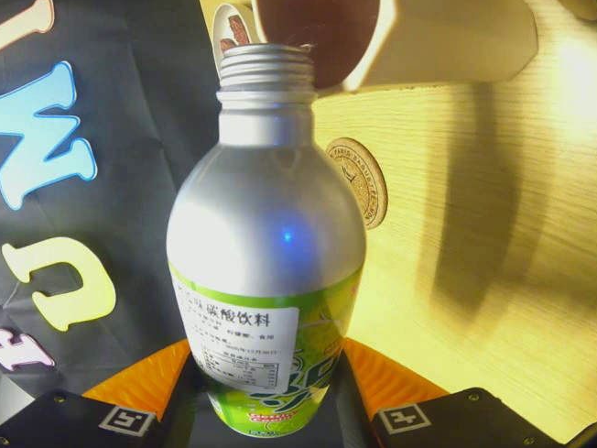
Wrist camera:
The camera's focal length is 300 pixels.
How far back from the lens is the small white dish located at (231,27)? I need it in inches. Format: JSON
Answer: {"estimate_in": 14}
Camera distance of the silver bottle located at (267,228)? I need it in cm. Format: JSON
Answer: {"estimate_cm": 7}
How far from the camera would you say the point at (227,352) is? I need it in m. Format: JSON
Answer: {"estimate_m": 0.09}
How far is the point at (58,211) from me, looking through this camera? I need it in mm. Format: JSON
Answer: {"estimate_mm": 554}
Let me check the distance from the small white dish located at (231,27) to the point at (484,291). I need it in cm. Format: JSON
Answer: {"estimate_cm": 49}
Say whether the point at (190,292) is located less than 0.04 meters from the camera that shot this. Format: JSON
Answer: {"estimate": false}
